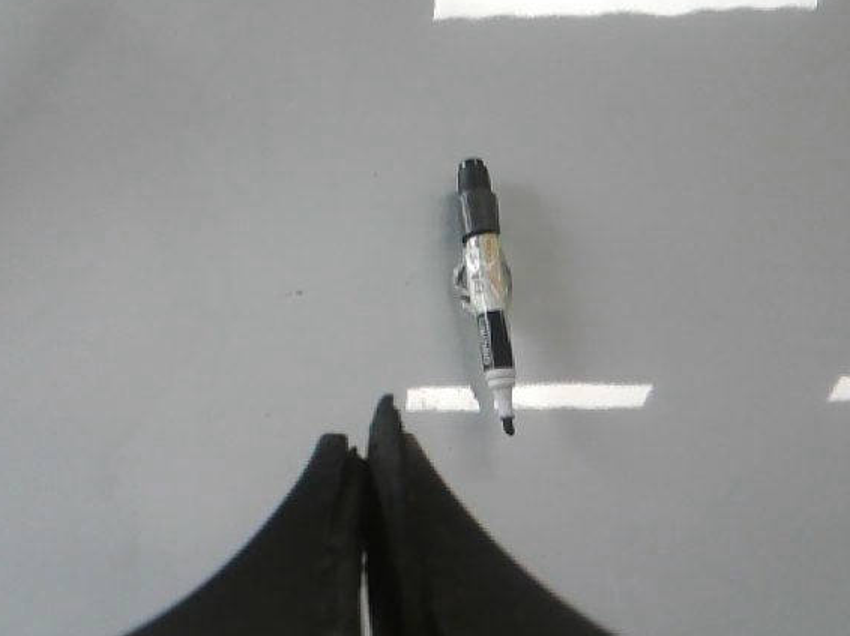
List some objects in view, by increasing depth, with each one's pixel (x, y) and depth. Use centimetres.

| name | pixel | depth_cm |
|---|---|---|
| black and white marker | [482, 279] | 36.1 |
| white tape strip | [557, 395] | 37.3 |

